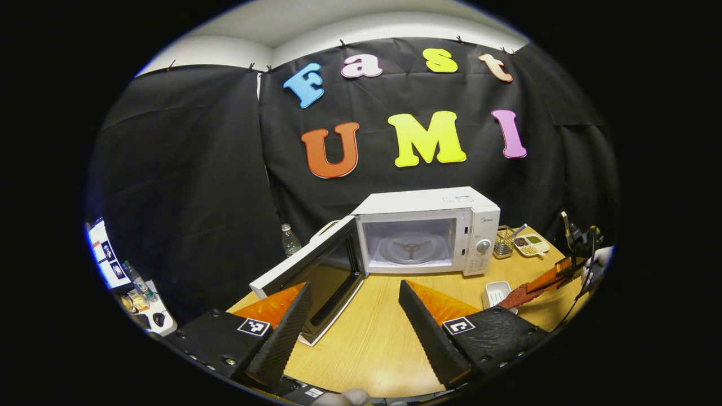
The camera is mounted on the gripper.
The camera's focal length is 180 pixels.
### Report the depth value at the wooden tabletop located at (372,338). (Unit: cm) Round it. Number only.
29

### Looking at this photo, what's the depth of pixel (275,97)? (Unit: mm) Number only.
784

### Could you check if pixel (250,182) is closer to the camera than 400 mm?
no

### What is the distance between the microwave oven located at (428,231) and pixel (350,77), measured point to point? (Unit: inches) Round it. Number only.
36

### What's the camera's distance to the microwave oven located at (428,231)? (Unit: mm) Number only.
633

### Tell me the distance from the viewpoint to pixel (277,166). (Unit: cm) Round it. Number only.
86

